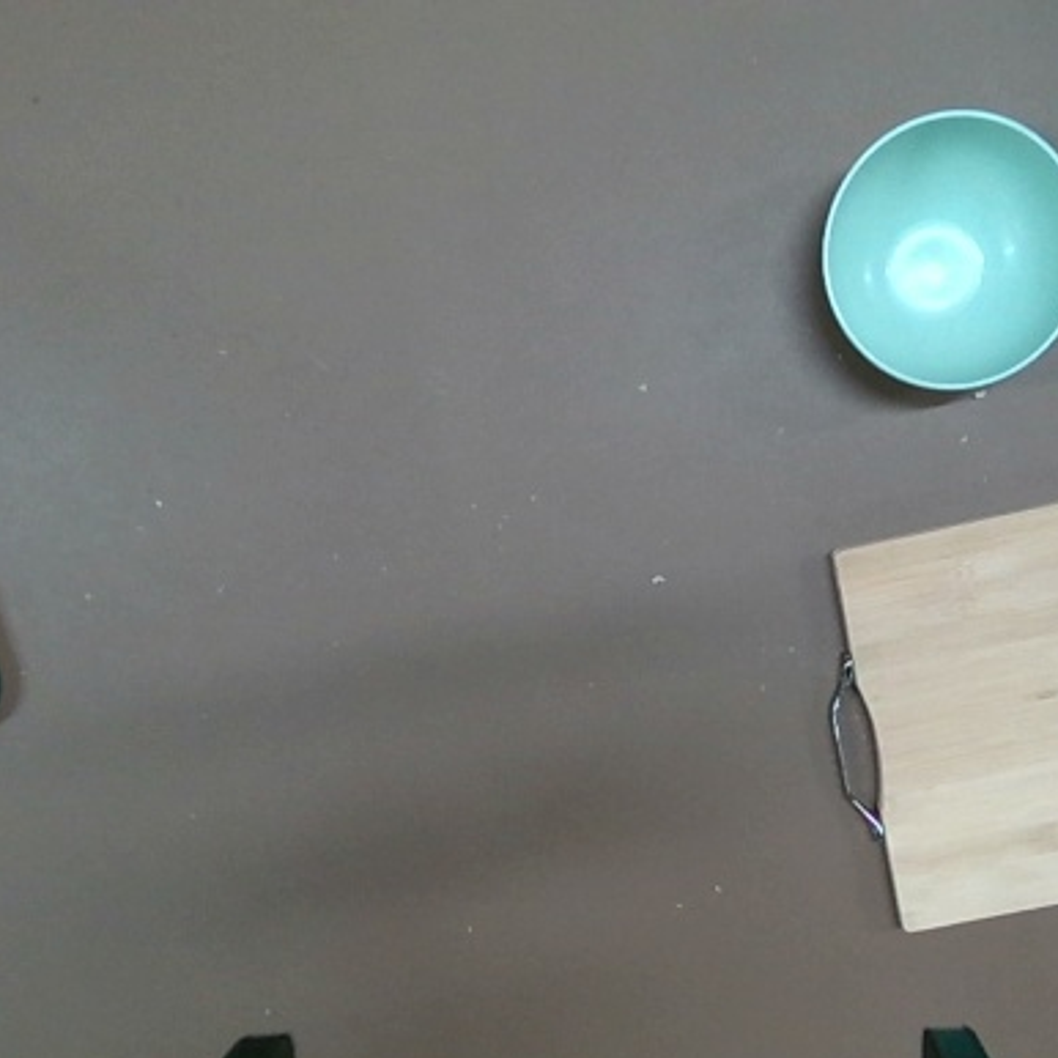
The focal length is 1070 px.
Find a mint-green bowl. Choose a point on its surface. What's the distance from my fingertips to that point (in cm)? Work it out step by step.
Where the fingertips would meet: pixel (613, 1048), depth ≈ 16.4 cm
Mint-green bowl: pixel (960, 231), depth ≈ 56.4 cm
Ahead = object depth - fingertip depth = 56.4 - 16.4 = 40.0 cm
Right of the fingertips ≈ 15.9 cm
Down from the fingertips ≈ -29.0 cm
Total distance = sqrt(ahead^2 + right^2 + down^2) = sqrt(40.0^2 + 15.9^2 + (-29.0)^2) = 51.9 cm
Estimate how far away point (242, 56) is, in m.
0.56
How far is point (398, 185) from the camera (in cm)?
57.2
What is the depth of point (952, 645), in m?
0.61
